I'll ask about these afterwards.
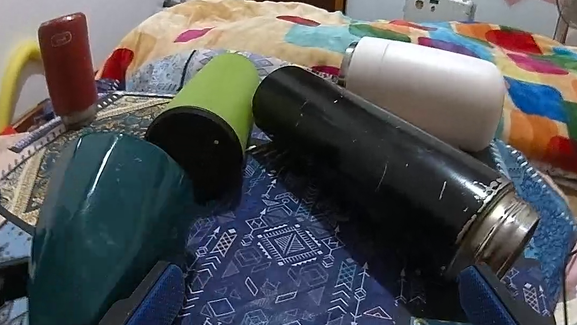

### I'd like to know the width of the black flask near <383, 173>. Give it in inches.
About 2.1 inches

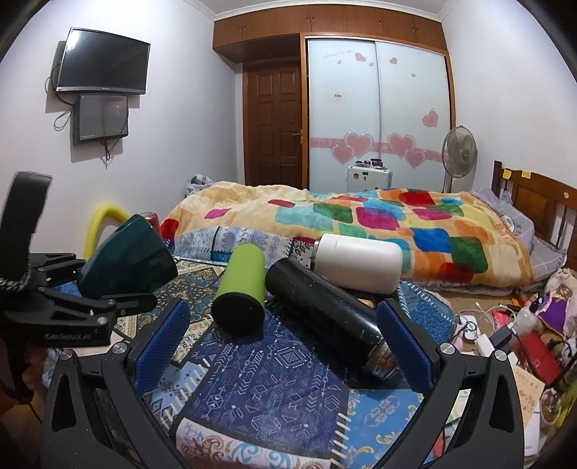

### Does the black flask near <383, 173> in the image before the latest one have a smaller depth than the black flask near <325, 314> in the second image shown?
Yes

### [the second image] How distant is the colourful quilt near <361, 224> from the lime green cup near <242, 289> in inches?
About 22.6 inches

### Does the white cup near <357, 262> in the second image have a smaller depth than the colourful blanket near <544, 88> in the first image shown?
Yes

